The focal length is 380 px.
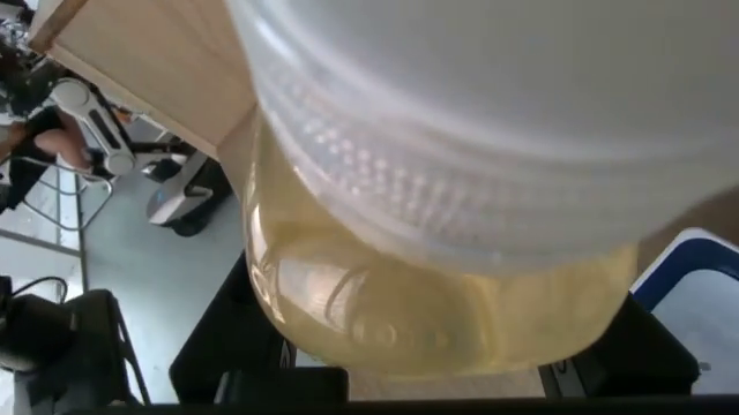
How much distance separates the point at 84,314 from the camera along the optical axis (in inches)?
18.99

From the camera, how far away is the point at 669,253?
0.664 ft

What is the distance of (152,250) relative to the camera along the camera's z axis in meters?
2.084

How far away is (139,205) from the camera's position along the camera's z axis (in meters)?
2.396

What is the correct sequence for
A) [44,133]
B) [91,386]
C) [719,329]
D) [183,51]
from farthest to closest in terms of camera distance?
[44,133] > [183,51] > [91,386] > [719,329]

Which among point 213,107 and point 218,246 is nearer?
point 213,107

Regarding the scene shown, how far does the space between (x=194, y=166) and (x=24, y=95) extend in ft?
2.058

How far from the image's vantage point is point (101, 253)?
7.796ft

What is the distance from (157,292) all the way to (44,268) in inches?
43.36

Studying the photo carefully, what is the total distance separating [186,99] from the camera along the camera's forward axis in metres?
0.580

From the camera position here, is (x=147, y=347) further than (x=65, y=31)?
Yes

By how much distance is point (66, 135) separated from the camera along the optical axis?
2354mm

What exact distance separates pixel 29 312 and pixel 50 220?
9.593 ft

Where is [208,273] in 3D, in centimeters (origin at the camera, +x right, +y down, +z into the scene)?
(-75.0, 32.0, 175.9)

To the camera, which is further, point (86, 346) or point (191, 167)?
point (191, 167)

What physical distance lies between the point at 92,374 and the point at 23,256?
264.9 cm

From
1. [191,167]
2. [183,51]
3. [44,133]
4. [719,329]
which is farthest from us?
[44,133]

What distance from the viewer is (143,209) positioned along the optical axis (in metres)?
2.341

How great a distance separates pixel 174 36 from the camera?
1.723 feet

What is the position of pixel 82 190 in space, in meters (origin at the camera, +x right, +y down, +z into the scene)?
(-2.238, -0.113, 2.926)

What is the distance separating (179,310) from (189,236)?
1.178 ft

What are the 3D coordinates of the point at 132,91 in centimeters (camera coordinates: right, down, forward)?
(-34.0, -16.3, 53.8)

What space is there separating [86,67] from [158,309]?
5.422 ft
